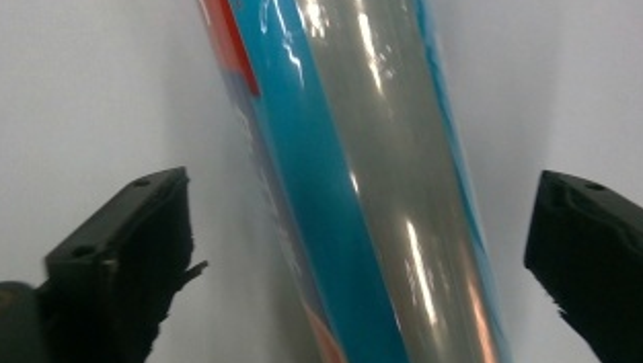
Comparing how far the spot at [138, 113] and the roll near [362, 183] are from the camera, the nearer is the roll near [362, 183].
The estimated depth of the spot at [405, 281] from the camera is 107 millimeters.
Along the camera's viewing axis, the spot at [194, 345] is 161 millimeters out.
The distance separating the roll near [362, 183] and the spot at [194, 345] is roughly 100 millimeters.
